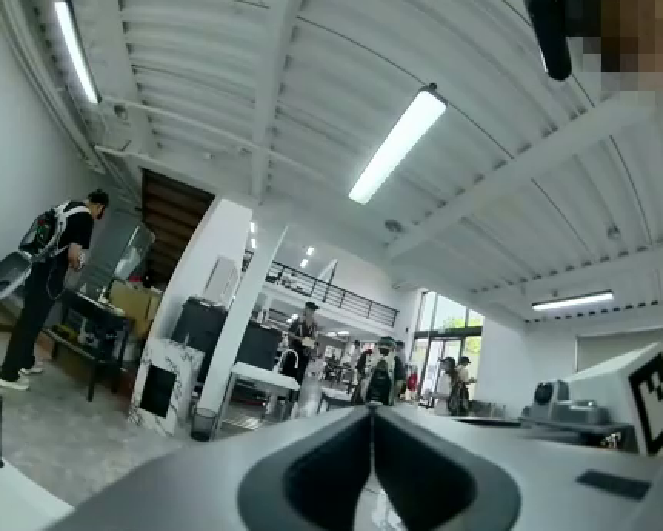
> Can you tell me whether the surface at (385, 105) or the surface at (239, 334) is closer to the camera?
the surface at (385, 105)
> Give me the depth of the surface at (554, 163). Roughly is fine.
about 108 centimetres
> Check: the surface at (431, 230) nearer than 94 centimetres to camera?
no
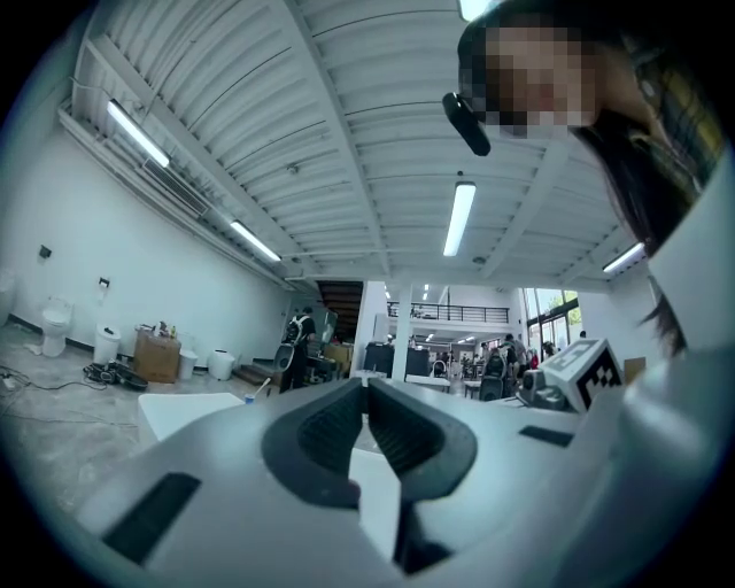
> Can you tell me whether the surface at (240, 373) or the surface at (505, 258) is closer to the camera?
the surface at (505, 258)
> Give me the depth of the surface at (238, 302). Roughly is fine.
about 349 centimetres
> Check: the surface at (317, 209) nearer than 310 centimetres to camera?
yes
